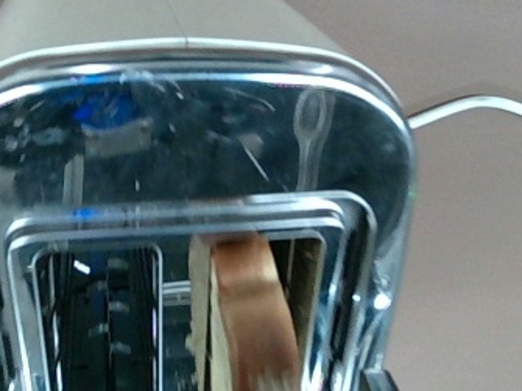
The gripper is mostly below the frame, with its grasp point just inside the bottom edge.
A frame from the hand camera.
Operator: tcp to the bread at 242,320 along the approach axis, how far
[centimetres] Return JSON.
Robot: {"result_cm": 0.6}
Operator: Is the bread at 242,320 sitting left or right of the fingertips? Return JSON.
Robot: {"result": "right"}
